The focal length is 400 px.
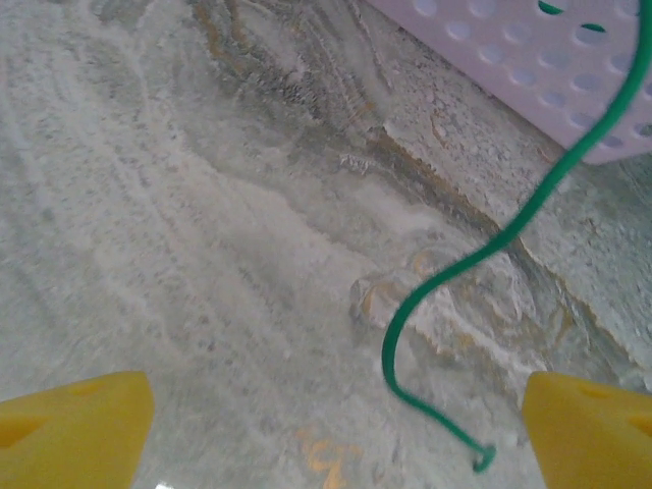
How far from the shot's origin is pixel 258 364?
0.146 meters

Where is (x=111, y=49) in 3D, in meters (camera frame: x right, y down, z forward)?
(-0.077, -0.069, 0.139)

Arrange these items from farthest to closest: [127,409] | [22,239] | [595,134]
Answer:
1. [595,134]
2. [22,239]
3. [127,409]

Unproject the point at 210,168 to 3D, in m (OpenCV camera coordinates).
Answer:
(-0.044, -0.028, 0.145)

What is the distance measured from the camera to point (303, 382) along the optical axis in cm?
14.9

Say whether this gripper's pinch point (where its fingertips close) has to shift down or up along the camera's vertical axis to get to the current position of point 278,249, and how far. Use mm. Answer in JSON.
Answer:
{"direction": "up", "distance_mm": 34}

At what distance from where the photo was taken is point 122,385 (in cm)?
8.3

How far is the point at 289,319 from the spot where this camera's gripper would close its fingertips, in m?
0.059

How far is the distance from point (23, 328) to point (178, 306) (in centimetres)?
4.9

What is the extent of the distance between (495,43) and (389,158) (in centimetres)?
5.4

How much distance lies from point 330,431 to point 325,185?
0.093m

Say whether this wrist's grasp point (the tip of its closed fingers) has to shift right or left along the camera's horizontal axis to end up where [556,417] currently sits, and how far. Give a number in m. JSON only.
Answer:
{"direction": "right", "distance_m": 0.045}

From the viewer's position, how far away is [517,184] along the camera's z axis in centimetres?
17.2

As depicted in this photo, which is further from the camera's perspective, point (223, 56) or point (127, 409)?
point (223, 56)

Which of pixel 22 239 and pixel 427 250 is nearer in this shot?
pixel 22 239

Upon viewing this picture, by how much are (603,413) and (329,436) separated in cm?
10.3

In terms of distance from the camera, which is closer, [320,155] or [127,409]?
[127,409]

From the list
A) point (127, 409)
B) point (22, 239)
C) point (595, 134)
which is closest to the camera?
point (127, 409)

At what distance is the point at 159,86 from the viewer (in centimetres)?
14.2

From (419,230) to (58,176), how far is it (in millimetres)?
132

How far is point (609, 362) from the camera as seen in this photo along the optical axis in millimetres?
179

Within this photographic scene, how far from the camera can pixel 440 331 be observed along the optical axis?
16.2 centimetres

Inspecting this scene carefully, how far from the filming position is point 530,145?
174 mm

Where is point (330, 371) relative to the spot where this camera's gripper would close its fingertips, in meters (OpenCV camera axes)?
(-0.001, 0.013, 0.058)

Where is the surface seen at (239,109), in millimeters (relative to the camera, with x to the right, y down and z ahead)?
(-34, -50, 148)

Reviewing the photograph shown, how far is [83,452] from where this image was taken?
7.1 centimetres

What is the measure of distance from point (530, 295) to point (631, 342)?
58 mm
